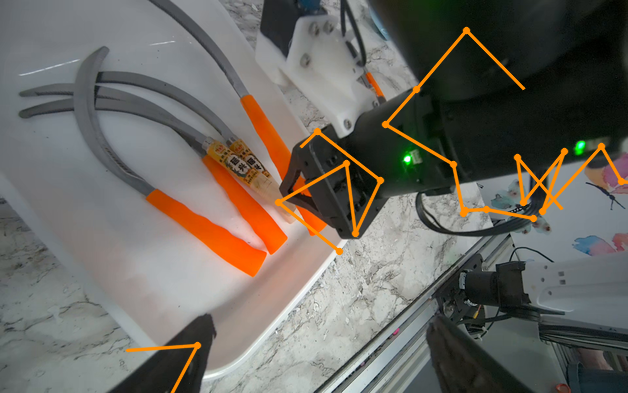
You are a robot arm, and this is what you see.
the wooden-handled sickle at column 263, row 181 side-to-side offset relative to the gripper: Left 66 mm.
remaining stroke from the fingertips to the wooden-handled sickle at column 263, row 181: 195 mm.
